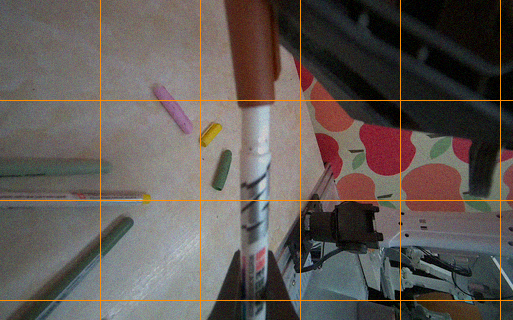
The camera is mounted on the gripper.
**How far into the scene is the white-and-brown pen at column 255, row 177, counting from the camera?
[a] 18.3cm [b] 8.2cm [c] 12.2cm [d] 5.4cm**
[d] 5.4cm

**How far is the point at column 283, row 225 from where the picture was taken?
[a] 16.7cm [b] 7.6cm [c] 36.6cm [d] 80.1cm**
[c] 36.6cm

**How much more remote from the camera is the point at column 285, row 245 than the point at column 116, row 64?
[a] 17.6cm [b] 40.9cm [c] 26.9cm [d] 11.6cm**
[a] 17.6cm

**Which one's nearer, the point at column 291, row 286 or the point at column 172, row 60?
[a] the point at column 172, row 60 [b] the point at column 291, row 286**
[a] the point at column 172, row 60

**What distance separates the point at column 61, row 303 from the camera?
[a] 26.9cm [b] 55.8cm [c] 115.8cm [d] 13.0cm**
[d] 13.0cm

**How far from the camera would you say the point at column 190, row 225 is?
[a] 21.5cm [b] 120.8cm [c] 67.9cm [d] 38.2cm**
[a] 21.5cm

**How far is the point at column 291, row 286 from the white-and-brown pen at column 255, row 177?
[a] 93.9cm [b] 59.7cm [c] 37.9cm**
[c] 37.9cm

